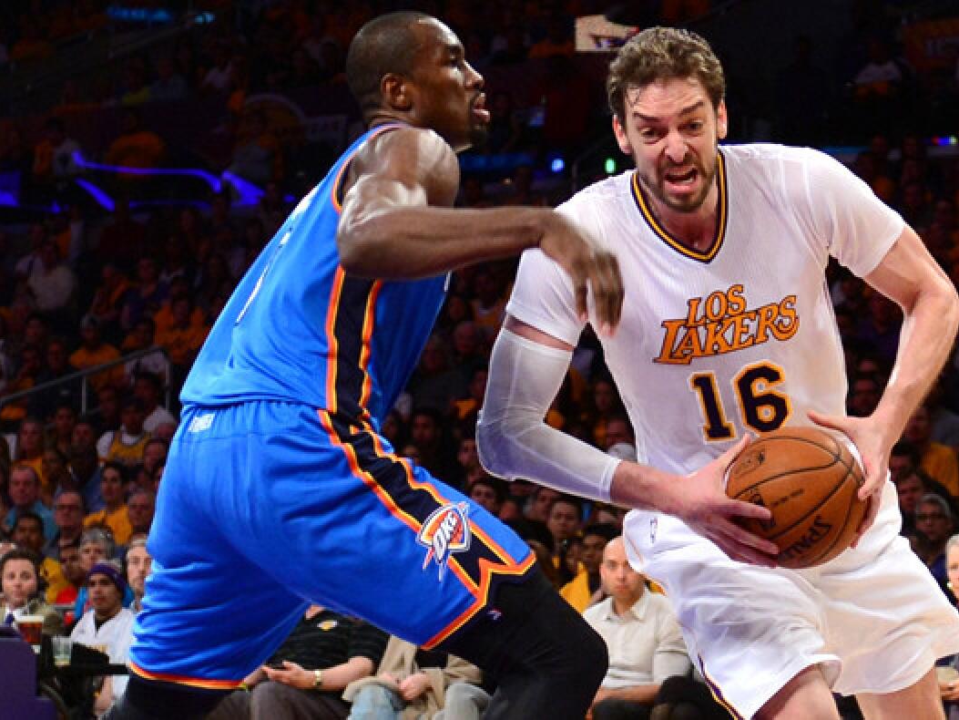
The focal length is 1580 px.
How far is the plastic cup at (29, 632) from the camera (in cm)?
785.2
